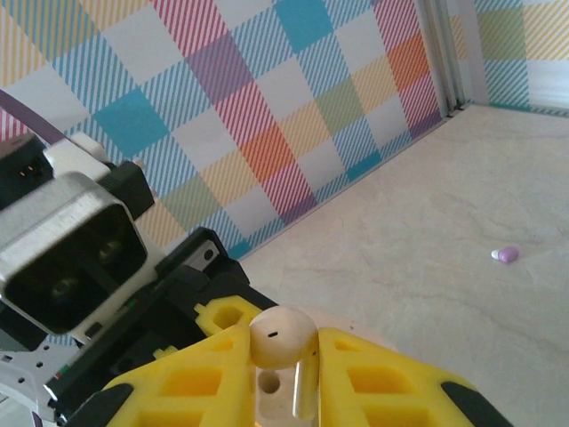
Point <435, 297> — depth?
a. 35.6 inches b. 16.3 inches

b

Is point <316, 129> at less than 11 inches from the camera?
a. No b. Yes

a

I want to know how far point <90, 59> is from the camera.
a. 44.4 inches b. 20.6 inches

b

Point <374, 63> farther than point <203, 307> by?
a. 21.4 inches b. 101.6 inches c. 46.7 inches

a

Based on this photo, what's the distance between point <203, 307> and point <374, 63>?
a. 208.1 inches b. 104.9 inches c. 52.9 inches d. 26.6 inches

d

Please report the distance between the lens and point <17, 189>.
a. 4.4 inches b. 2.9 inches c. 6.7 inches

c

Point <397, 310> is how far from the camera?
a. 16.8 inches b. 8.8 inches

a

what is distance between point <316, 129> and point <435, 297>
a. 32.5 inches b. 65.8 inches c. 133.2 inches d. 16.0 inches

d

